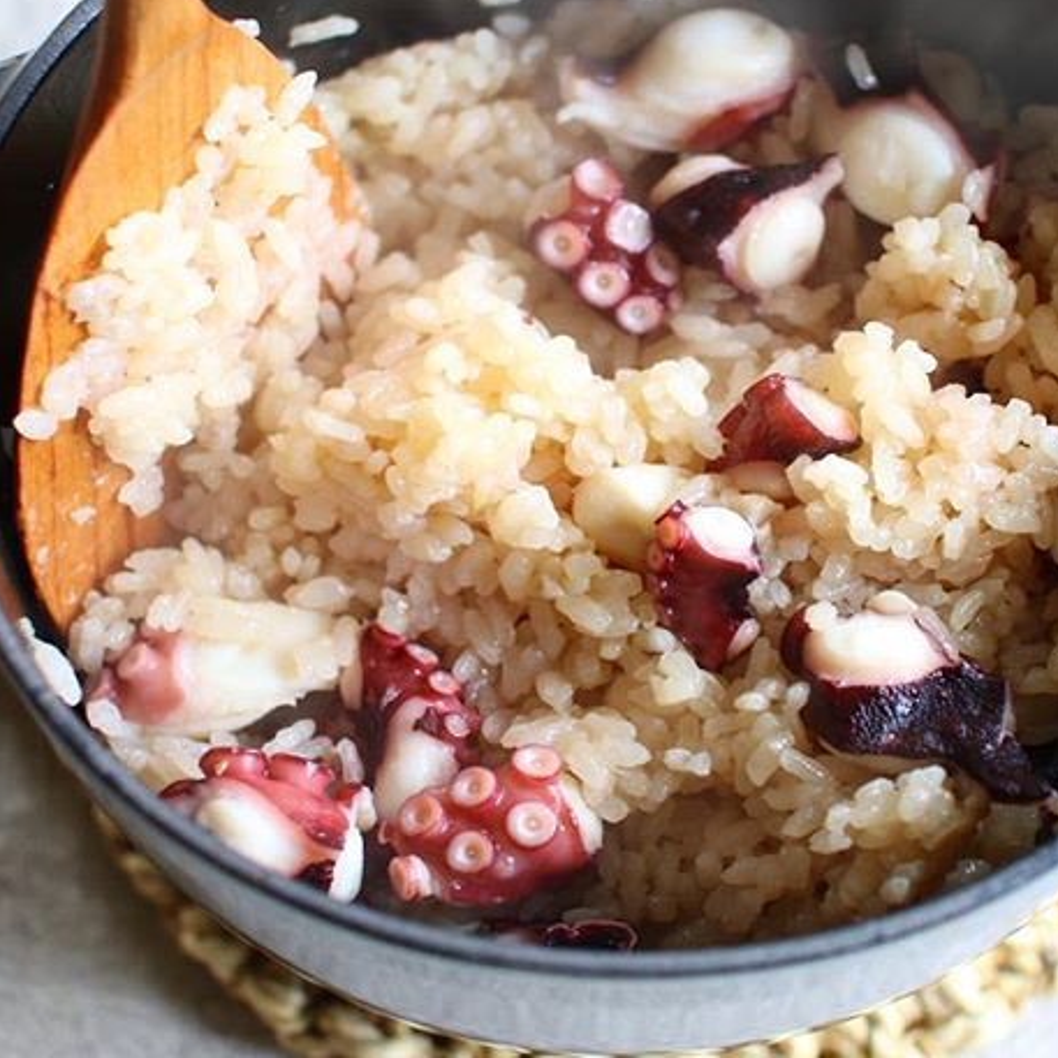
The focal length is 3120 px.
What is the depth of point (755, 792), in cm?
47.3
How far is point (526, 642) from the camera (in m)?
0.490
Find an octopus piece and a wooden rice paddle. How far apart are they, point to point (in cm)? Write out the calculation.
Octopus piece: pixel (906, 695), depth ≈ 46.1 cm
Wooden rice paddle: pixel (93, 200), depth ≈ 47.1 cm
Difference across the image ≈ 14.2 cm
Depth difference = 47.1 − 46.1 = 1.0 cm
Straight-line distance = √(difference across the image² + depth difference²) = √(14.2² + 1.0²) = 14.2 cm
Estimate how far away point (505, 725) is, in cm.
48.3
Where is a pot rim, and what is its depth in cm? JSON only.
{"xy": [586, 959], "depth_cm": 40.0}
